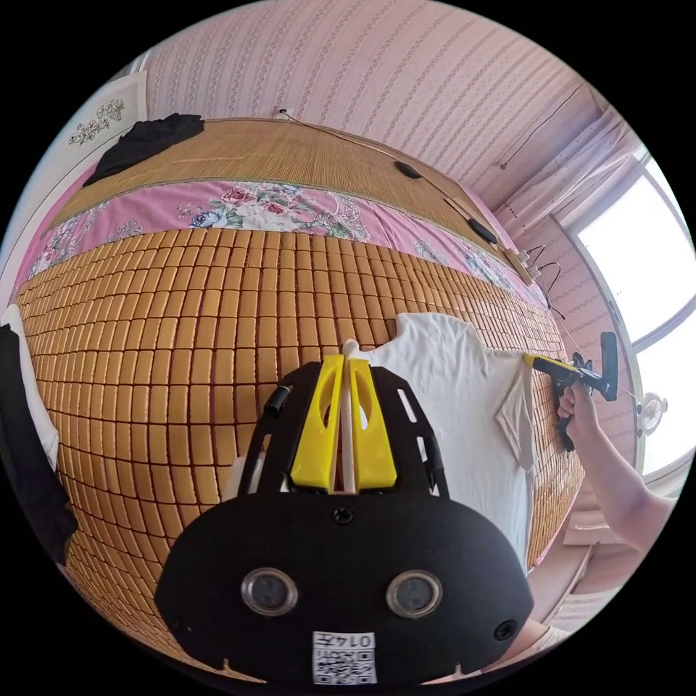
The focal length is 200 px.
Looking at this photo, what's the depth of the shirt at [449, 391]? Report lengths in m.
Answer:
roughly 0.298 metres
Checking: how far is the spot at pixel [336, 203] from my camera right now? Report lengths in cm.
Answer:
roughly 36.8 centimetres
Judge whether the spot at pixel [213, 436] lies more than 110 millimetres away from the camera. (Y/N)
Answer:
Y
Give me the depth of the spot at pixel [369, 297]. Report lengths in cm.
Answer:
roughly 29.4 centimetres
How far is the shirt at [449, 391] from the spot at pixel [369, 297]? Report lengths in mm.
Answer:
roughly 193 millimetres
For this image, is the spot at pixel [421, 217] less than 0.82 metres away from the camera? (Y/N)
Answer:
Y
